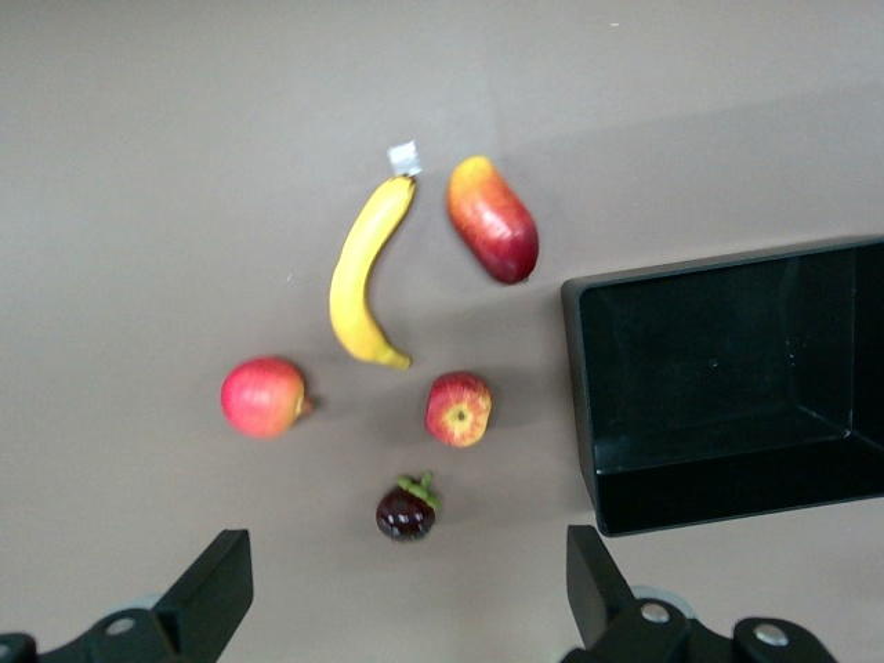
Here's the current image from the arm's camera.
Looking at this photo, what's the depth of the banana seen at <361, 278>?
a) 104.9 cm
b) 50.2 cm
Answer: b
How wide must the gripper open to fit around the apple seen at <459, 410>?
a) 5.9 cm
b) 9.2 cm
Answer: a
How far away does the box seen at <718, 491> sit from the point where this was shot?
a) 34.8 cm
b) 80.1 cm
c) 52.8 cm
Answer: c
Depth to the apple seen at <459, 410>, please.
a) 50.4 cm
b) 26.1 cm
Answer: a
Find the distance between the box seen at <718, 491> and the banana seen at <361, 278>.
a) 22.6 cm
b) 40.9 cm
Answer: b
